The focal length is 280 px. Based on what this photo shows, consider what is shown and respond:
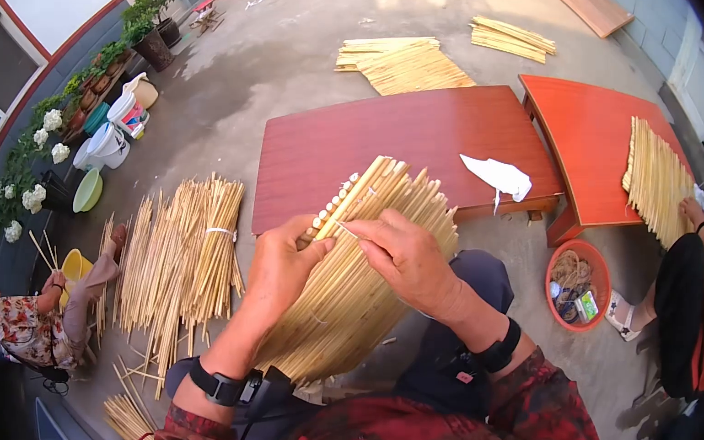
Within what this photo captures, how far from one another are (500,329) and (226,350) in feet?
0.949

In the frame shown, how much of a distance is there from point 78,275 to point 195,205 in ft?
3.027

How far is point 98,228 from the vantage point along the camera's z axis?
1291 mm

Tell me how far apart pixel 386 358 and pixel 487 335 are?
53.9cm

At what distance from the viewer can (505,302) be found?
40.5 centimetres

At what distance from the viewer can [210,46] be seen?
1755 mm

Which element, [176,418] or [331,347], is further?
[331,347]

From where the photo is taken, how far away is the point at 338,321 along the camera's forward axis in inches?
18.74

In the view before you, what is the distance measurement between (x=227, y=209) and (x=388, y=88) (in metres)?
0.822

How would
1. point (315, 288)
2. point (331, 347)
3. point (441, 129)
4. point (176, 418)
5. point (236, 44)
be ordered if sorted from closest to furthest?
point (176, 418) → point (315, 288) → point (331, 347) → point (441, 129) → point (236, 44)

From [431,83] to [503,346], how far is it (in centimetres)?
111.6

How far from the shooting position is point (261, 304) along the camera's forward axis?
0.248m

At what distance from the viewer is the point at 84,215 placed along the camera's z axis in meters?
1.389

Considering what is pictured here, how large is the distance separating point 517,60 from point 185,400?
5.681 ft

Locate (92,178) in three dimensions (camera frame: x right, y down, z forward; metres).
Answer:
(-1.794, -0.311, 1.322)

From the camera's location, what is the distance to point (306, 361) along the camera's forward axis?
1.643ft

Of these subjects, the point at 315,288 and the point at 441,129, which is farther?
the point at 441,129

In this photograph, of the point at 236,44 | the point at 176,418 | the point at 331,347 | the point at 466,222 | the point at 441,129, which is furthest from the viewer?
the point at 236,44

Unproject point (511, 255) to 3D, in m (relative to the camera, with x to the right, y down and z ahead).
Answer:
(0.509, 0.107, 0.785)

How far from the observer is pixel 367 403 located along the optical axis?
0.349m

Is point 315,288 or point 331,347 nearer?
point 315,288

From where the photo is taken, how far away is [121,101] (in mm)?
1359

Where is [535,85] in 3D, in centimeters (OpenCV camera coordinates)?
(62.3, -43.8, 70.6)
